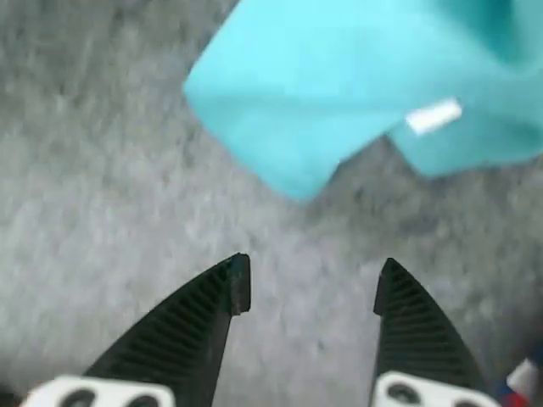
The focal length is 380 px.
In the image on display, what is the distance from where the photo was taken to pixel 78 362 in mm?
191

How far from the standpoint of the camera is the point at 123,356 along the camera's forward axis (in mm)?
84

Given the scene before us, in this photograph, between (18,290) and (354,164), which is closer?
(354,164)

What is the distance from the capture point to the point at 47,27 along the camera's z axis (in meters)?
0.131

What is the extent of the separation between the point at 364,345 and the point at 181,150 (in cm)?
12.5

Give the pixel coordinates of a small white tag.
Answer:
[433,115]

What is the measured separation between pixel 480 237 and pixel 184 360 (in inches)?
5.27

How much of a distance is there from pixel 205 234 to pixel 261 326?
54 mm

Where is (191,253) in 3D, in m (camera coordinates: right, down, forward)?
(-0.038, 0.021, 0.166)

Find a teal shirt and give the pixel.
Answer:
(339, 94)

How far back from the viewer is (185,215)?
0.159m

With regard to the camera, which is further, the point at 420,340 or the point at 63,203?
the point at 63,203

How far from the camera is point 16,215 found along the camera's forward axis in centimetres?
15.9

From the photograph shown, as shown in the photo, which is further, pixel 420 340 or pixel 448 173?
pixel 448 173

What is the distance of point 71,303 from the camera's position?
0.176 meters

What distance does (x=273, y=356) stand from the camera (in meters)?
0.189

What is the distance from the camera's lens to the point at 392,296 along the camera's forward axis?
0.350ft

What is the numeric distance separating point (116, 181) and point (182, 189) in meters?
0.026

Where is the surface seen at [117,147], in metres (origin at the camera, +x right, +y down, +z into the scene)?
(-0.062, -0.022, 0.148)
